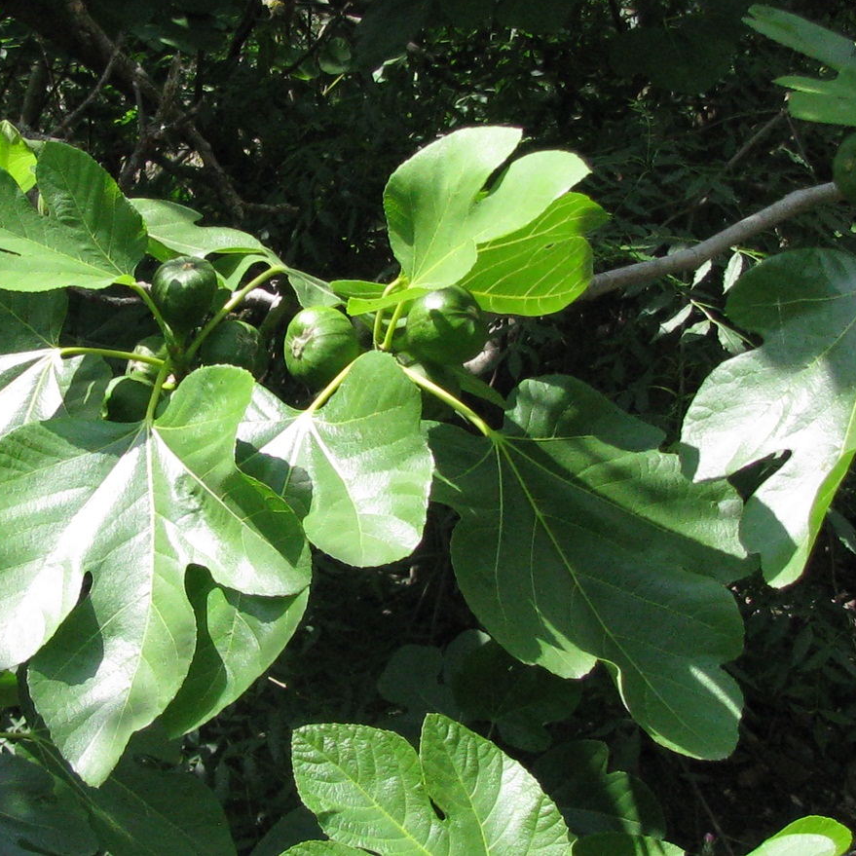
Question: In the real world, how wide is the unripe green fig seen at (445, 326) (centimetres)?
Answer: 3.9 cm

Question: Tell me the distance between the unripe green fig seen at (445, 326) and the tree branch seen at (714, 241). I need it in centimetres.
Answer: 16.0 cm

